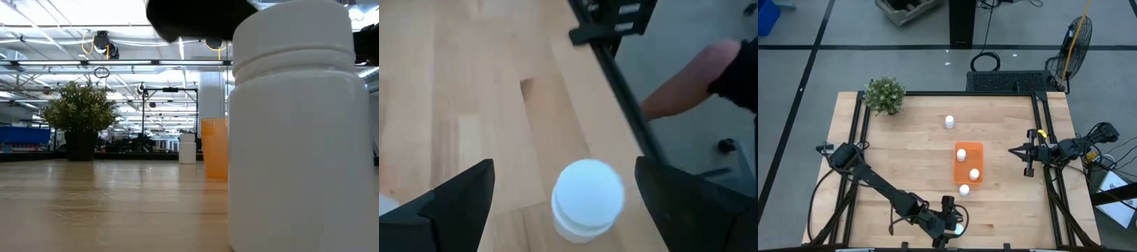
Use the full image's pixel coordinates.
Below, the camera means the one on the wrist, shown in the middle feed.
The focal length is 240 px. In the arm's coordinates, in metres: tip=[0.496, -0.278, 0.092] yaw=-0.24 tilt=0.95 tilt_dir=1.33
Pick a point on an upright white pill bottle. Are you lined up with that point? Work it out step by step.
Upright white pill bottle: pixel (587, 197)
Where the gripper would land if it went straight down: (560, 179)
Error right in the picture ~ 0.013 m
Error up in the picture ~ -0.010 m
Picture right, in the arm's axes = (cos(yaw), sin(yaw)) = (cos(-0.24), sin(-0.24)) = (0.971, -0.238)
Picture up, in the arm's axes = (-sin(yaw), cos(yaw)) = (0.238, 0.971)
Move = error right * picture right + error up * picture up = 0.013 * (0.971, -0.238) + (-0.010) * (0.238, 0.971) = (0.010, -0.013) m
Target = tip + move = (0.496, -0.278) + (0.010, -0.013) = (0.506, -0.291) m
Distance to move = sqrt(0.010**2 + (-0.013)**2) = 0.016 m
Lined up (within 0.02 m)? 0.016 < 0.02, so yes
